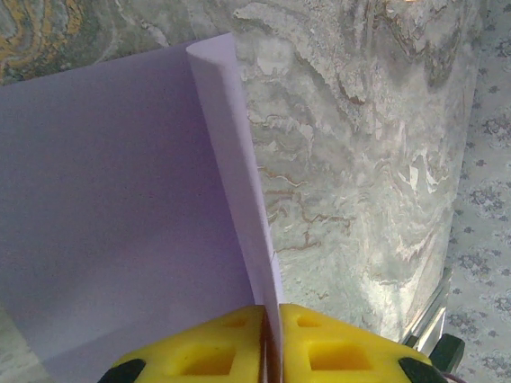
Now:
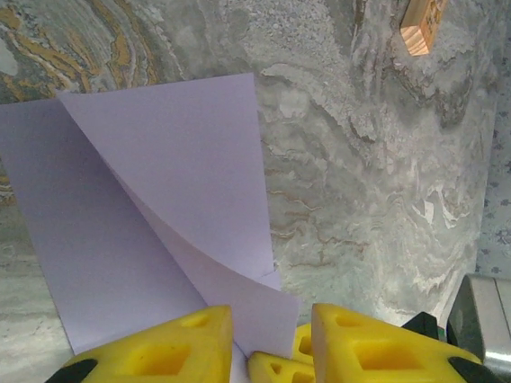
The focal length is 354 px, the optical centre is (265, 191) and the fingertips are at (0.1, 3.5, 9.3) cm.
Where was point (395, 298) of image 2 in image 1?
[379, 270]
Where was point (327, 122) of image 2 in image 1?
[313, 80]
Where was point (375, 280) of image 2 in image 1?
[361, 255]
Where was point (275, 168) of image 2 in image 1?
[254, 139]
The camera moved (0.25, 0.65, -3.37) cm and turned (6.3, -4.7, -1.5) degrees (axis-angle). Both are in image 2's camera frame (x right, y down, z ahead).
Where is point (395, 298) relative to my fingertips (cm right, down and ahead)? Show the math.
Same point in image 1: (379, 270)
Lens distortion: small
With the camera's turn undone = (379, 270) rotated by (-6.3, 4.7, 1.5) degrees = (414, 319)
Parallax in y = 319 - 298 = 21 px
Pixels from centre = 319 - 191 = 128 px
Depth = (focal length * move down - pixels from centre * move ahead) / parallax = (354 * 0.65 - 128 * (-3.37)) / 21 = (230.1 - (-431.36)) / 21 = 661.46 / 21 = 31.5 cm
Right of the camera ~ 11.7 cm
Down from the camera ~ 9.7 cm
Offset = (right, down, depth) - fingertips = (11.7, 9.7, 31.5) - (0.1, 3.5, 9.3) = (11.6, 6.2, 22.2) cm
Between the fingers? no
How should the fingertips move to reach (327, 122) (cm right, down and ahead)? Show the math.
Same point in image 1: (313, 80)
Lens distortion: small
With the camera's turn undone = (313, 80) rotated by (-6.3, 4.7, 1.5) degrees = (344, 122)
Parallax in x = 344 - 327 = 17 px
Pixels from centre = 344 - 265 = 79 px
Depth = (focal length * move right - pixels from centre * move ahead) / parallax = (354 * 0.25 - 79 * (-3.37)) / 17 = (88.5 - (-266.23)) / 17 = 354.73 / 17 = 20.9 cm
Right of the camera = (x - centre x) * depth / focal length = (327 - 265) * 20.9 / 354 = 3.7 cm
Down from the camera = (y - centre y) * depth / focal length = (122 - 191) * 20.9 / 354 = -4.1 cm
Offset = (right, down, depth) - fingertips = (3.7, -4.1, 20.9) - (0.1, 3.5, 9.3) = (3.6, -7.6, 11.6) cm
Between the fingers? no
